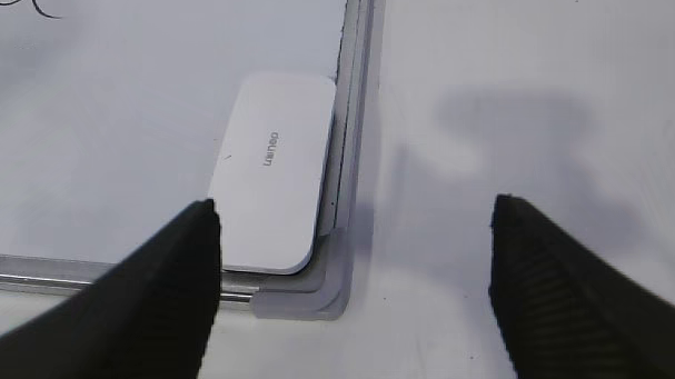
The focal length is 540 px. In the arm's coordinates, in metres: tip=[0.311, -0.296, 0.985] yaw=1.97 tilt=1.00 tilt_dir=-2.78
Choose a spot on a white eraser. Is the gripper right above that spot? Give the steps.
White eraser: pixel (265, 187)
Where the gripper would land: (325, 367)
Gap right in the picture ≈ -0.035 m
Gap up in the picture ≈ 0.084 m
Picture right, in the arm's axes = (cos(yaw), sin(yaw)) = (cos(1.97), sin(1.97)) = (-0.389, 0.921)
Picture up, in the arm's axes = (-sin(yaw), cos(yaw)) = (-0.921, -0.389)
Move = gap right × picture right + gap up × picture up = -0.035 × (-0.389, 0.921) + 0.084 × (-0.921, -0.389) = (-0.064, -0.065) m
Target = tip + move = (0.311, -0.296) + (-0.064, -0.065) = (0.247, -0.361) m
Distance to move = √((-0.064)² + (-0.065)²) = 0.091 m
Lined up (within 0.02 m)? 0.091 ≥ 0.02, so no
